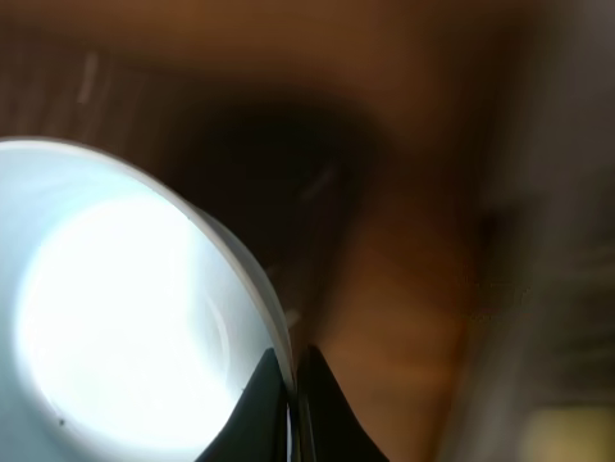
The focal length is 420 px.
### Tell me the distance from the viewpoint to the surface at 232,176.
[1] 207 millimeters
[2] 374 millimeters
1

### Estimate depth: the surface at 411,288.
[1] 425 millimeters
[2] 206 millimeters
2

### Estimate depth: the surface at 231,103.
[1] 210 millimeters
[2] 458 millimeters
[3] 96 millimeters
1

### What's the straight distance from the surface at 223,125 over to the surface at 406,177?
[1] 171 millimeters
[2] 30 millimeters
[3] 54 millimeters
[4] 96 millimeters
4

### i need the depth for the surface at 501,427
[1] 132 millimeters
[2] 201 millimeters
2

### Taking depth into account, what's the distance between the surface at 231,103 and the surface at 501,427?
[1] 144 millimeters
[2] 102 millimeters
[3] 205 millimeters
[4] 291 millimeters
3

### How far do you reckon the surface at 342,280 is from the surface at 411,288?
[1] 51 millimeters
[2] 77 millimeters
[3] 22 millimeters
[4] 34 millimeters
4

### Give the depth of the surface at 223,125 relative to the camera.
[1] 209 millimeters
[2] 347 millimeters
1

